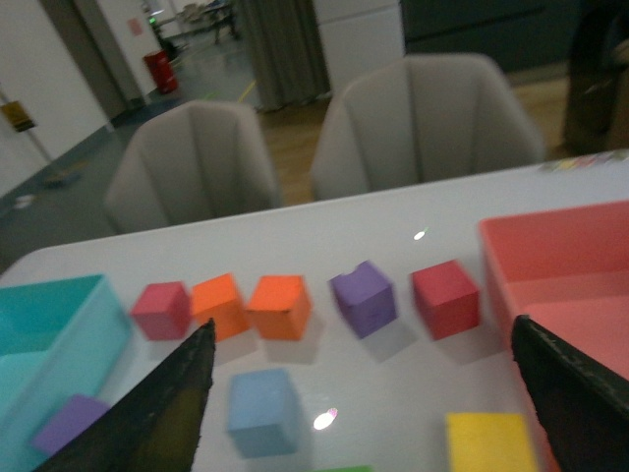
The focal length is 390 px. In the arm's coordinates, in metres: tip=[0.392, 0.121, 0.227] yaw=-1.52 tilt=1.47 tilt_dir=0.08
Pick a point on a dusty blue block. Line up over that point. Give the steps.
Dusty blue block: at (262, 422)
Spot straight below the gripper: below the image
Error right in the image ≈ -0.129 m
Error up in the image ≈ 0.128 m
Image right, in the arm's axes = (cos(yaw), sin(yaw)) = (cos(-1.52), sin(-1.52)) = (0.051, -0.999)
Image up, in the arm's axes = (-sin(yaw), cos(yaw)) = (0.999, 0.051)
Move = error right × image right + error up × image up = -0.129 × (0.051, -0.999) + 0.128 × (0.999, 0.051) = (0.121, 0.135) m
Goal = tip + move = (0.392, 0.121) + (0.121, 0.135) = (0.513, 0.256) m
Distance to move = √(0.121² + 0.135²) = 0.181 m
Already lined up (within 0.02 m)? 0.181 ≥ 0.02, so no
